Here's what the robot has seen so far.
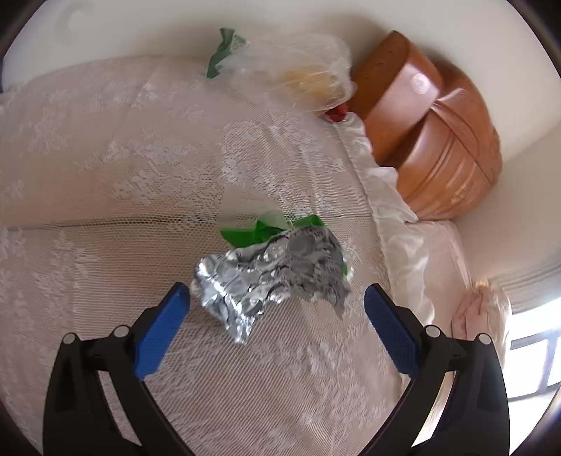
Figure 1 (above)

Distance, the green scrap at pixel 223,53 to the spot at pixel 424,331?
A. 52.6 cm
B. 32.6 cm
B.
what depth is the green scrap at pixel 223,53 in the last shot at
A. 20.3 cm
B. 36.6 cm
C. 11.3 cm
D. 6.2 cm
A.
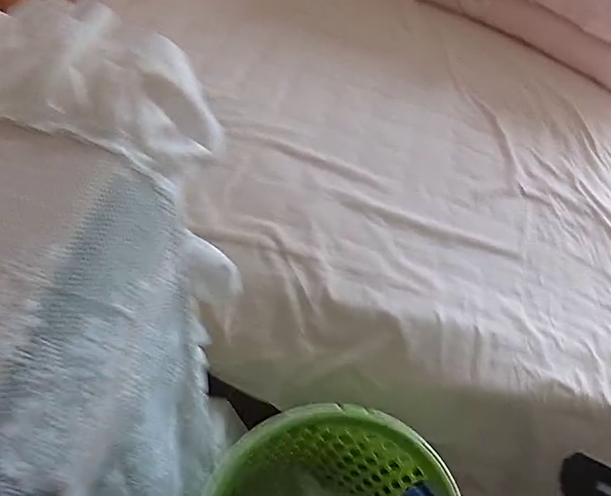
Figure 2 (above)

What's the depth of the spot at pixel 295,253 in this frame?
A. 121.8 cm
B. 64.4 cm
B.
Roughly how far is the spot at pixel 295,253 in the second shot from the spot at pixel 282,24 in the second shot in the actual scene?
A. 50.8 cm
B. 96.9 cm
A.
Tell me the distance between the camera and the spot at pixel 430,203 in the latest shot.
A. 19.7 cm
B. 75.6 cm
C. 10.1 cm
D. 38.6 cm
B.
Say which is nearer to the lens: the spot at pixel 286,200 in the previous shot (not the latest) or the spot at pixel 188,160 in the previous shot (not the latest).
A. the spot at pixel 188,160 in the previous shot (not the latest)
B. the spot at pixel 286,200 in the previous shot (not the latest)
A.
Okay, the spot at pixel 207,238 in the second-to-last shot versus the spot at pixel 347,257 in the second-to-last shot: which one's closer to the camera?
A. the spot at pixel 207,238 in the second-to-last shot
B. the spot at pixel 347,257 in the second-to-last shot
A.
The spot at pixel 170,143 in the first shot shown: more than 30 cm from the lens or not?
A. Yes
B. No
B.
